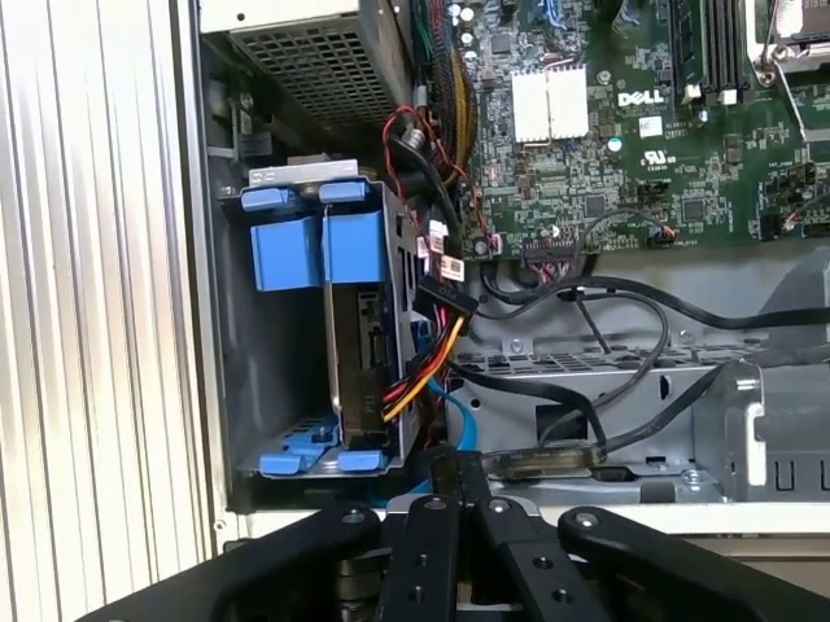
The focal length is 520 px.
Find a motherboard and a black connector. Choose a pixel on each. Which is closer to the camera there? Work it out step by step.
Motherboard: at (636, 104), depth ≈ 31.4 cm
Black connector: at (433, 292), depth ≈ 19.0 cm
Compare the depths: 19.0 < 31.4
Closer to the camera: black connector
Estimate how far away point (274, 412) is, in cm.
25.1
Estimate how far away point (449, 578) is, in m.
0.080
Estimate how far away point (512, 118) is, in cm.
32.2
